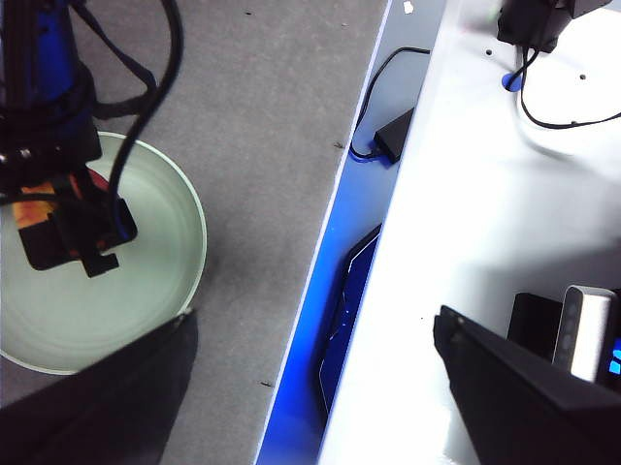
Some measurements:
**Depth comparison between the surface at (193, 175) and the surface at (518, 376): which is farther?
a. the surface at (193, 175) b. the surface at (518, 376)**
a

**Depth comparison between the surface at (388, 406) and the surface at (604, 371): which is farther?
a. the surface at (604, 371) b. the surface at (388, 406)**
b

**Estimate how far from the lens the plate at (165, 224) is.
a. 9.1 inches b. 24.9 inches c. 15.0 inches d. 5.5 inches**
c

